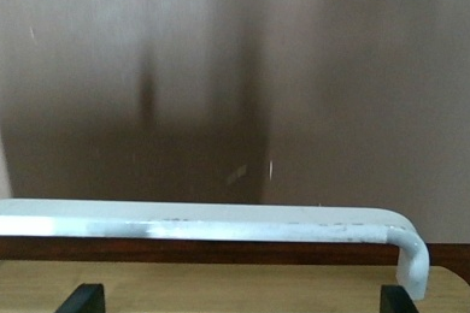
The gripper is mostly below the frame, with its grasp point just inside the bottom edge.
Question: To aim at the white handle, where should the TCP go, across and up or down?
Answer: Relative to where the gripper currently aims, the white handle lies 2.9 inches to the left and 1.2 inches up.

